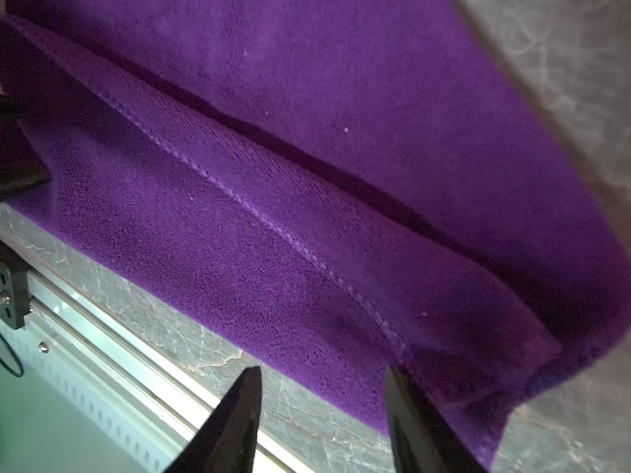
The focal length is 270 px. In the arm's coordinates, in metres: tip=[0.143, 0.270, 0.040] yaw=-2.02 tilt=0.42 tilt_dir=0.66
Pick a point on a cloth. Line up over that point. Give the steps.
Cloth: pixel (305, 164)
Spot straight below the gripper: (342, 341)
Offset right in the picture ~ -0.017 m
Offset up in the picture ~ 0.070 m
Picture right, in the arm's axes = (cos(yaw), sin(yaw)) = (cos(-2.02), sin(-2.02)) = (-0.434, -0.901)
Picture up, in the arm's axes = (-sin(yaw), cos(yaw)) = (0.901, -0.434)
Move = offset right * picture right + offset up * picture up = -0.017 * (-0.434, -0.901) + 0.070 * (0.901, -0.434) = (0.070, -0.015) m
Target = tip + move = (0.143, 0.270) + (0.070, -0.015) = (0.213, 0.255) m
Length of the move = sqrt(0.070**2 + (-0.015)**2) = 0.072 m
Lined up before moving (within 0.02 m)? 0.072 >= 0.02, so no
